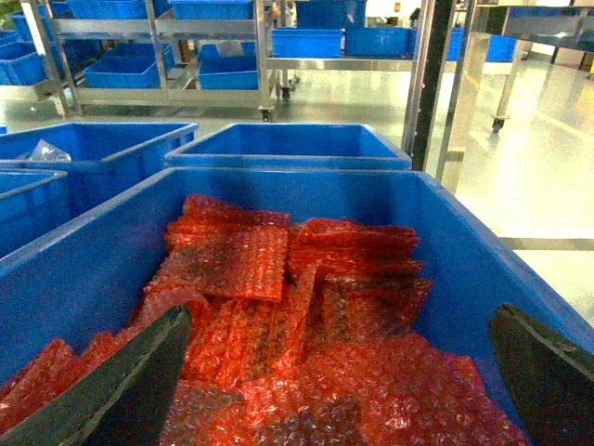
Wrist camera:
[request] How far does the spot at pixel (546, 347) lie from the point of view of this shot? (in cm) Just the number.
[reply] 8.2
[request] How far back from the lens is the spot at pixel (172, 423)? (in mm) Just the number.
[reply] 213
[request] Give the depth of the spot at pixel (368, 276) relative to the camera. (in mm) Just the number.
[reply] 405
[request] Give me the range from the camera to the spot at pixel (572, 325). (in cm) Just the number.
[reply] 18.7
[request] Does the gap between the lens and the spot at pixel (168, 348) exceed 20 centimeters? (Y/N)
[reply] N.
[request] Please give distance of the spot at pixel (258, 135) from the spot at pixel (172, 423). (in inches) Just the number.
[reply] 31.9
